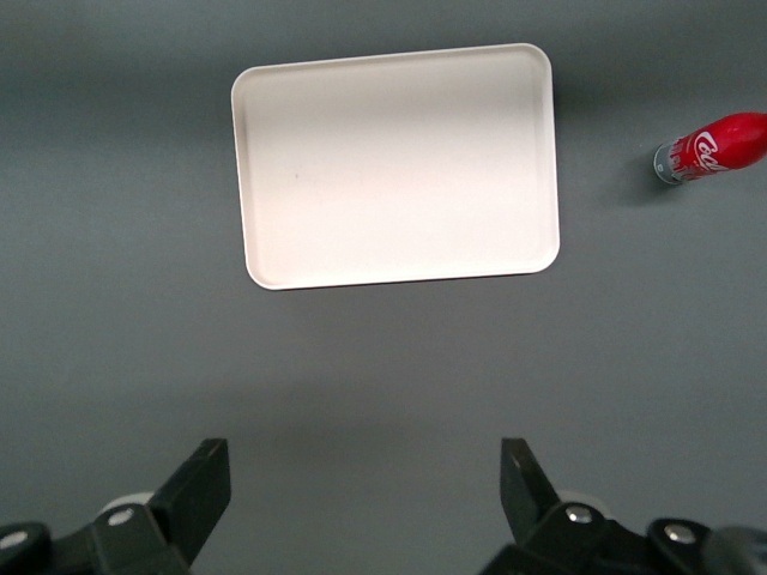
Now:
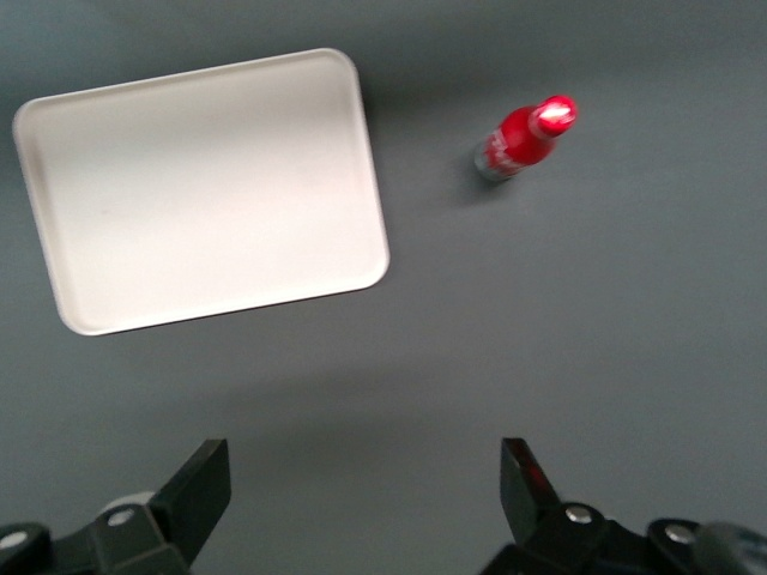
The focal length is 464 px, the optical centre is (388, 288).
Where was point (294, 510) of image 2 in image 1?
[433, 477]
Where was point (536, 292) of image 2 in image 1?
[695, 296]
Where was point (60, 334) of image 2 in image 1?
[241, 285]
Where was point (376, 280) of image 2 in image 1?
[544, 267]
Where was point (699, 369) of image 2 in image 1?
out of view
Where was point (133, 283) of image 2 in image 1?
[314, 244]
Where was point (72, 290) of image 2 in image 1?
[257, 245]
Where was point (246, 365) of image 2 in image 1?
[408, 334]
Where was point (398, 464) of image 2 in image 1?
[539, 445]
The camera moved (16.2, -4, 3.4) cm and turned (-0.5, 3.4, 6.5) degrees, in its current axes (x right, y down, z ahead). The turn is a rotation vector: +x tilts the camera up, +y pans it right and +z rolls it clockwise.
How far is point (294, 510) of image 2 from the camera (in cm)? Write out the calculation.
Match in image 1: (433, 477)
Lens distortion: small
With the camera's turn undone = (433, 477) rotated by (0.5, -3.4, -6.5) degrees = (426, 467)
Parallax in x = 426 − 294 = 132 px
Pixels from centre = 426 − 388 = 38 px
Depth = (focal length × move right − pixels from centre × move ahead) / parallax = (464 × 16.2 − 38 × 3.4) / 132 = (7516.8 − 129.2) / 132 = 7387.6 / 132 = 56.0 cm
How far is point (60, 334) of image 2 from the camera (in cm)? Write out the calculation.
Match in image 1: (241, 285)
Lens distortion: small
With the camera's turn undone = (241, 285) rotated by (0.5, -3.4, -6.5) degrees = (211, 299)
Parallax in x = 211 − 60 = 151 px
Pixels from centre = 211 − 388 = -177 px
Depth = (focal length × move right − pixels from centre × move ahead) / parallax = (464 × 16.2 − (-177) × 3.4) / 151 = (7516.8 − (-601.8)) / 151 = 8118.6 / 151 = 53.8 cm
